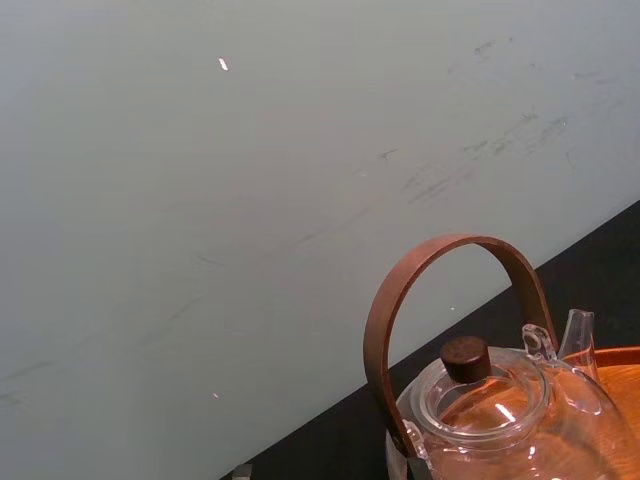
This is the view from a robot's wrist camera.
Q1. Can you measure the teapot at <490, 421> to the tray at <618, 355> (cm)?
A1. 15.5

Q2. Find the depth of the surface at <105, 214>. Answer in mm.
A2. 360

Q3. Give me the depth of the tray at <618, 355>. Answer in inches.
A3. 10.9

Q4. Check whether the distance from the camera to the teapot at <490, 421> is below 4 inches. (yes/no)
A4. No

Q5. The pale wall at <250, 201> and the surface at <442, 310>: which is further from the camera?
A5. surface at <442, 310>

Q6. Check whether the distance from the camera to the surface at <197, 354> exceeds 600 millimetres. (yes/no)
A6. No

